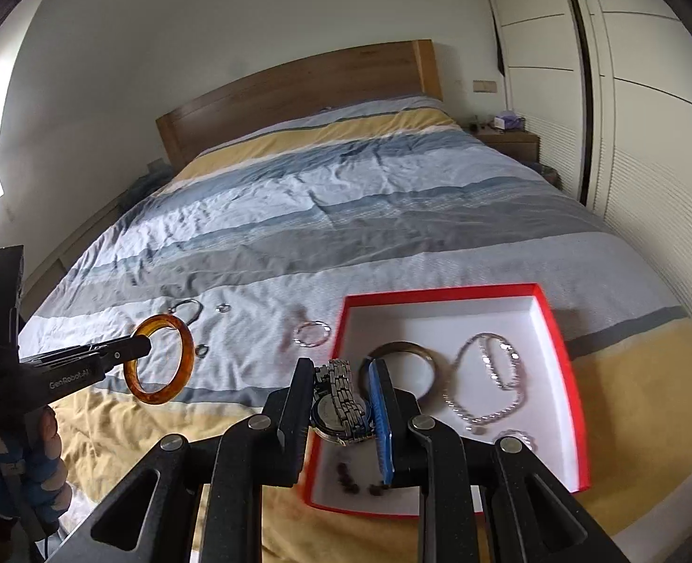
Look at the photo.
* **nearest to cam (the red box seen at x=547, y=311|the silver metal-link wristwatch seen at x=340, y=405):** the silver metal-link wristwatch
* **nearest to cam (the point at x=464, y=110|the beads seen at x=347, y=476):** the beads seen at x=347, y=476
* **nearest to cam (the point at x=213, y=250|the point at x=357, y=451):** the point at x=357, y=451
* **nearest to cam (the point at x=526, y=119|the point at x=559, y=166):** the point at x=559, y=166
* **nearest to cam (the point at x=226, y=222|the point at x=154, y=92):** the point at x=226, y=222
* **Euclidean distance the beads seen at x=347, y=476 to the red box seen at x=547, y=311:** 22.7 cm
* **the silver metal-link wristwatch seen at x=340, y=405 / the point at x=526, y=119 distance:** 194.3 cm
